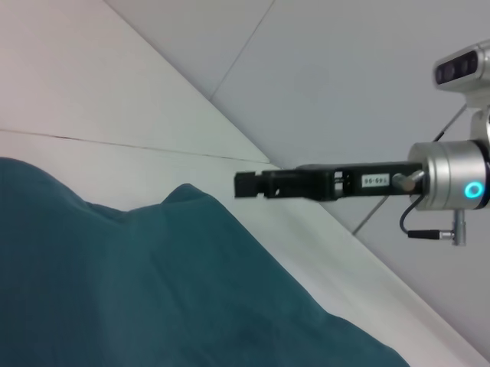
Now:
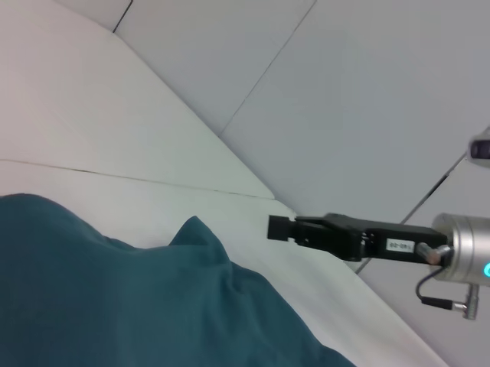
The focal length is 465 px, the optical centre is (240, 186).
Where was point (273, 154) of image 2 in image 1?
[266, 117]
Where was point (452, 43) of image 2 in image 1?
out of view
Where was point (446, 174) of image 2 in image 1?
[443, 130]
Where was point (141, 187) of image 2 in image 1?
[128, 153]
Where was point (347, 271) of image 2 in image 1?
[342, 231]
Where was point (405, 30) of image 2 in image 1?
out of view
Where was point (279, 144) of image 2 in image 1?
[271, 106]
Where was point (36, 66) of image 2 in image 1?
[13, 31]
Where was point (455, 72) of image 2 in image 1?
[451, 22]
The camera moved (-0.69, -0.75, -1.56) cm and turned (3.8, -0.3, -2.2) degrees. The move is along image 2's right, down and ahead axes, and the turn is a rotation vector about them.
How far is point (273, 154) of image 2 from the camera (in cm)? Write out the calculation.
Same point in image 1: (266, 117)
Lens distortion: small
Corrected for the turn = (266, 117) rotated by (-3.8, 0.3, 2.2) degrees = (270, 149)
Disparity in y = 149 − 154 = -5 px, too small to triangulate
Depth by eye ≈ 88.9 cm
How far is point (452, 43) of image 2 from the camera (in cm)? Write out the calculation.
Same point in image 1: out of view, so can't triangulate
Depth by eye ≈ 74.0 cm
